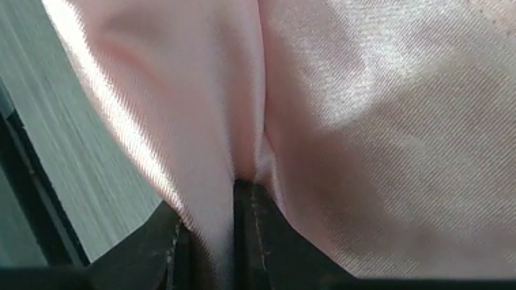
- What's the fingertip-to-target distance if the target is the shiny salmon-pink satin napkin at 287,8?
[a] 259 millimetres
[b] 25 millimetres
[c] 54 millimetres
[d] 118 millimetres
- [c] 54 millimetres
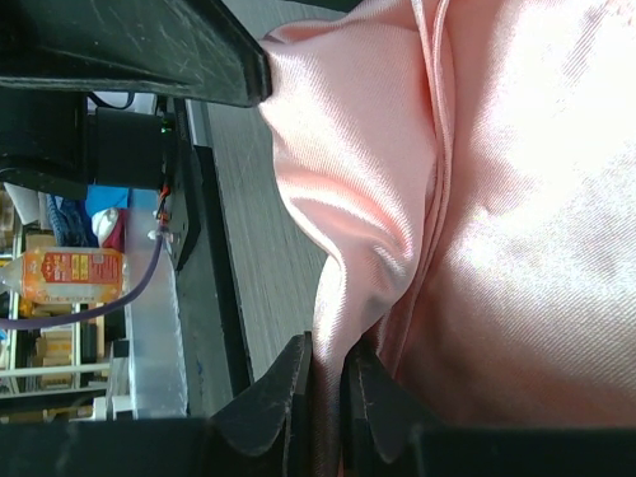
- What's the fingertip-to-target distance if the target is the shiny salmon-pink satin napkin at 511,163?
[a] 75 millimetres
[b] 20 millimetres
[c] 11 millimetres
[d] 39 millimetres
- [a] 75 millimetres
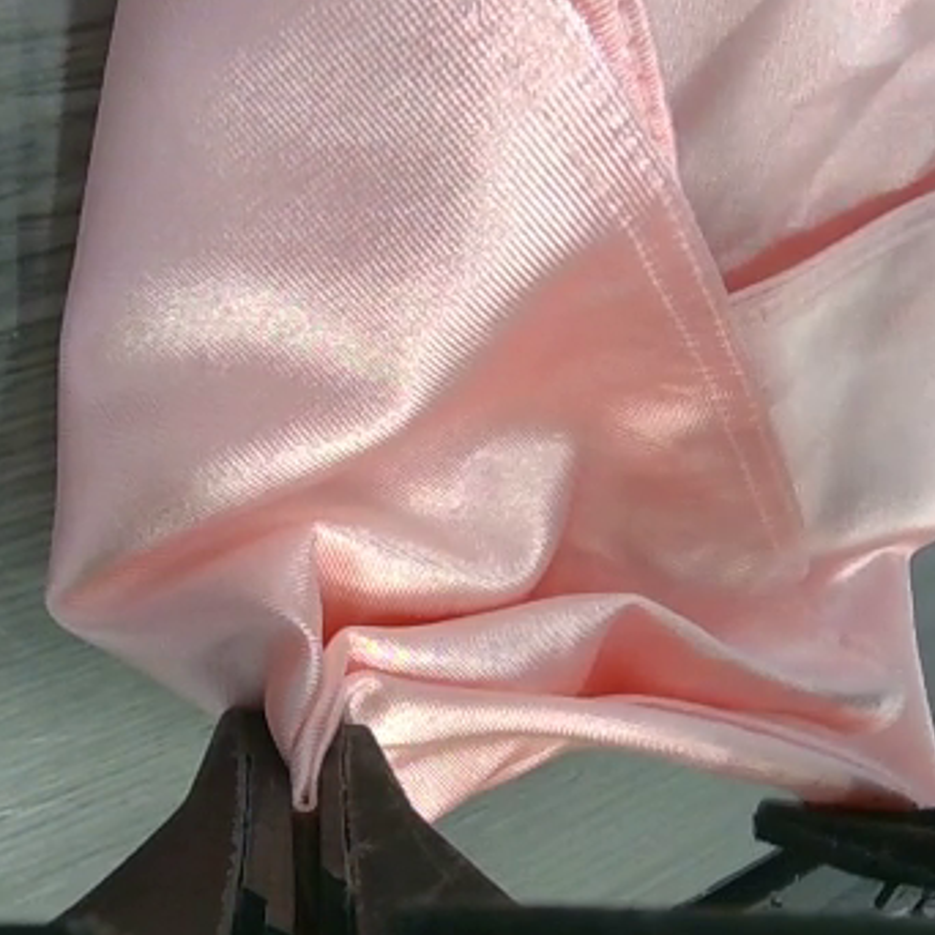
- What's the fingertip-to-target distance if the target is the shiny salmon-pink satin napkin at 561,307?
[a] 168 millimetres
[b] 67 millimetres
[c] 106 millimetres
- [b] 67 millimetres
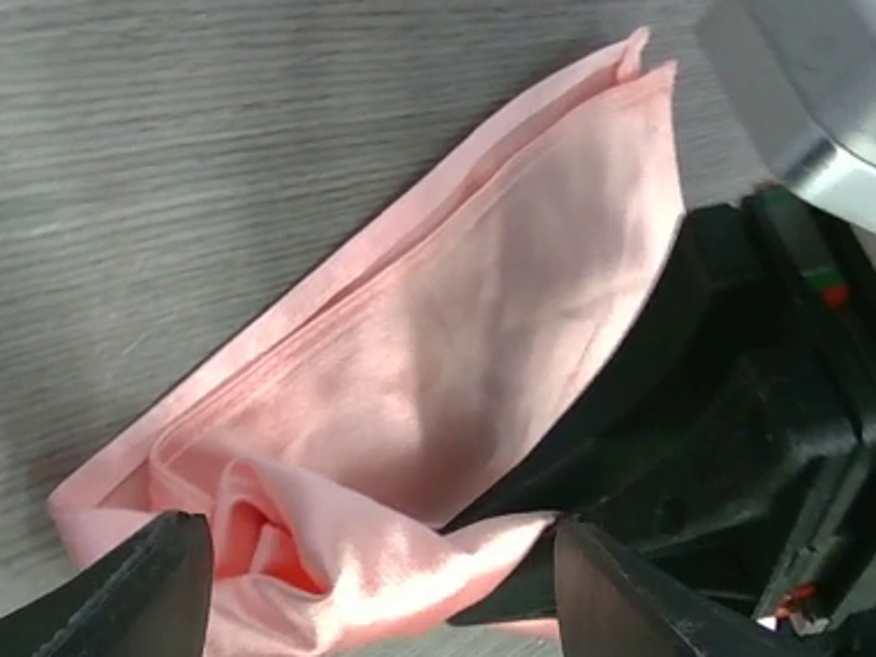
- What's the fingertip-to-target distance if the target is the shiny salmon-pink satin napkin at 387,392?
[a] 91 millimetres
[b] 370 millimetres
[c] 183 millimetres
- [a] 91 millimetres
